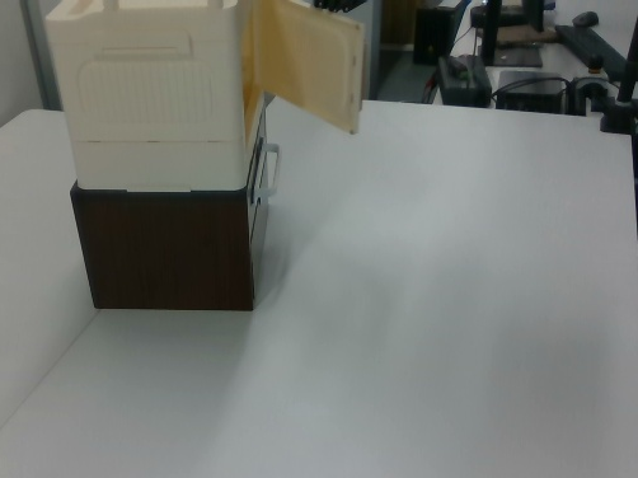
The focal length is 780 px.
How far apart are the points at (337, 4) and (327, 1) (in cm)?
1.8
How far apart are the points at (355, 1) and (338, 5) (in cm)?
2.7
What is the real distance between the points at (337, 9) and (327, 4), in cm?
2.3
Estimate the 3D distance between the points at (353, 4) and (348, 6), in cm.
0.8
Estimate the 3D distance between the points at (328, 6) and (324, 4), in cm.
0.7
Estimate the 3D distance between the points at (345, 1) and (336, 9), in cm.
1.9
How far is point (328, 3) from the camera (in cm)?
110.4
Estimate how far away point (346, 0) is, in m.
1.10
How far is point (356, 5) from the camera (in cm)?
112.8
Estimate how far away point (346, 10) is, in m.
1.13
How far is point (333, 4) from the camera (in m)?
1.11
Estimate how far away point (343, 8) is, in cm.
112.8
